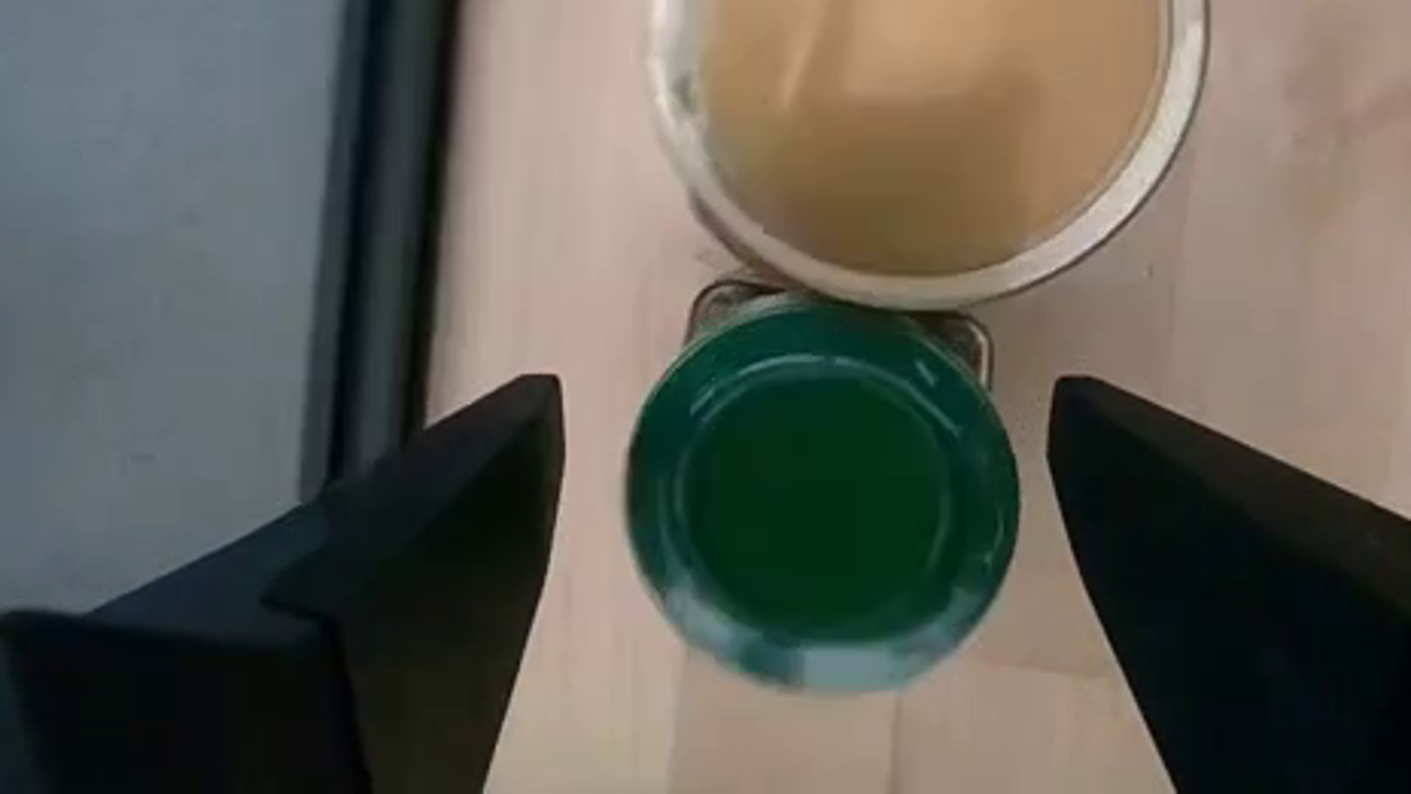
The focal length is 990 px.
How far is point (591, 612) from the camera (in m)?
0.223
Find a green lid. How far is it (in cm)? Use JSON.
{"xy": [819, 463], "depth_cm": 10.8}
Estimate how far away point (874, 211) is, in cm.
10.4
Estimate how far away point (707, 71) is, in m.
0.105
